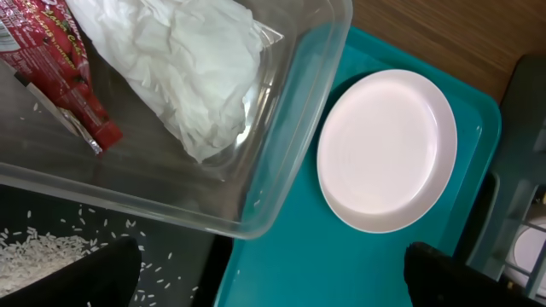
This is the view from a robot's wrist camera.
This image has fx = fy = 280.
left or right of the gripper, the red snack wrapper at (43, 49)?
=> Looks like left.
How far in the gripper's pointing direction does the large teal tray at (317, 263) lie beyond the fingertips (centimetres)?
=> Roughly 17.1 cm ahead of the tips.
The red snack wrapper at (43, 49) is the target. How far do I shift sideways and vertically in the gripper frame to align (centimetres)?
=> Go 16.2 cm left and 5.3 cm up.
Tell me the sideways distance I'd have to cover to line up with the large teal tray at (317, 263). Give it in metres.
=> Maybe 0.053 m right.
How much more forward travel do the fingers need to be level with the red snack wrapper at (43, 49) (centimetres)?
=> 13.4 cm ahead.
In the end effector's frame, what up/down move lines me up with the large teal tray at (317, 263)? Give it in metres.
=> Move 0.193 m down.
